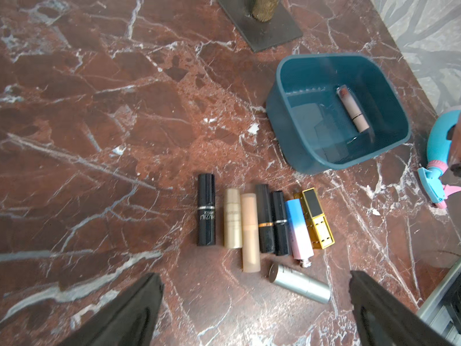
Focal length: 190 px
Q: how far is the dark teal storage box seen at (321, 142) in front of gripper along the direction its pointing
A: 10.1 inches ahead.
Q: sideways move needed to align with the lipstick seen at (206, 178)?
A: 2.2 inches left or so.
Q: How far is it, along the gripper's heading, from the fingertips to the lipstick seen at (206, 178)?
A: I'd say 5.4 inches.
Q: Find the left/right offset of the dark teal storage box relative to the tips of the gripper.
A: 4.6 inches right.
